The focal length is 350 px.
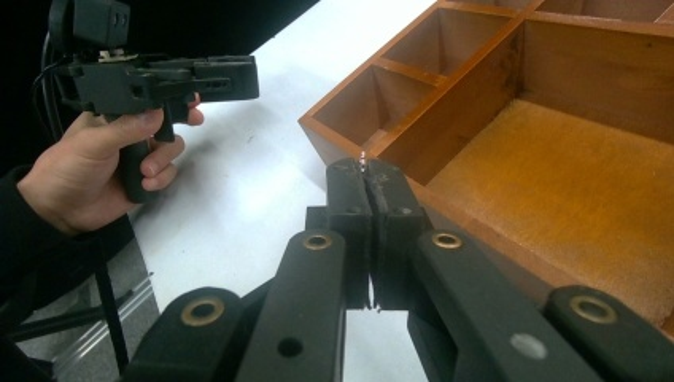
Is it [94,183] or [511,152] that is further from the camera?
[94,183]

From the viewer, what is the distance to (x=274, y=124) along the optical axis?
31.6 cm

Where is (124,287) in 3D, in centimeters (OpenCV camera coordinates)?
(-81.9, 37.4, 132.8)

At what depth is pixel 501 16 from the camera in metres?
0.201

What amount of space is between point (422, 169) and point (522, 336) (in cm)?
15.5

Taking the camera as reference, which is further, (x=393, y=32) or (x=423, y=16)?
(x=393, y=32)

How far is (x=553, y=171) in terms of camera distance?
18.4 centimetres

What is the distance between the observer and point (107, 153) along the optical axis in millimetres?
236

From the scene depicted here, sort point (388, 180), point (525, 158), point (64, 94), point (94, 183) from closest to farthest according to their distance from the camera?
point (388, 180)
point (525, 158)
point (64, 94)
point (94, 183)

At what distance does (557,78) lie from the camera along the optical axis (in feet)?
0.653

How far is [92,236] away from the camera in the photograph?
280mm

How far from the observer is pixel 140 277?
132.2 centimetres

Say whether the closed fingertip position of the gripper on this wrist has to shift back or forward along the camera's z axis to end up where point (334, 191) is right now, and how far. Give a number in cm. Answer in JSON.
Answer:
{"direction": "back", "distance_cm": 2.0}

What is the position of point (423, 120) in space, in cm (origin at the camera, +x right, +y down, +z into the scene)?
(4.5, -3.7, 18.0)

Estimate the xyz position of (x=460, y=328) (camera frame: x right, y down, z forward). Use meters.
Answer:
(0.020, 0.022, 0.056)

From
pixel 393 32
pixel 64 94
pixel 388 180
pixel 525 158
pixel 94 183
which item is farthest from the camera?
pixel 393 32

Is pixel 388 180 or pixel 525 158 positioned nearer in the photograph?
pixel 388 180

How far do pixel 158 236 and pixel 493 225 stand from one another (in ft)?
0.833

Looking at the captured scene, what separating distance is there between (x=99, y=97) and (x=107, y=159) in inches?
1.76

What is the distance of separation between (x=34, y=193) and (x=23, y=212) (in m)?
0.015

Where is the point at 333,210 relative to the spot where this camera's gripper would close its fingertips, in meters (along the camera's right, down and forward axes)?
(-0.010, -0.002, -0.029)

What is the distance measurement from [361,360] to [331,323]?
12.9 cm

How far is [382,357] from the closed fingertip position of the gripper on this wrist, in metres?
0.090

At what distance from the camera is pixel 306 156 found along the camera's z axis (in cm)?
27.2

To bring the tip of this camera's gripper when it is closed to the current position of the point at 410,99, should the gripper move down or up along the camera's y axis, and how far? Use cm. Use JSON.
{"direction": "up", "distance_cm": 6.3}

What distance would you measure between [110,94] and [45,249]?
5.28 inches

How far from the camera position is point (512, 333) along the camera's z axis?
0.050 meters
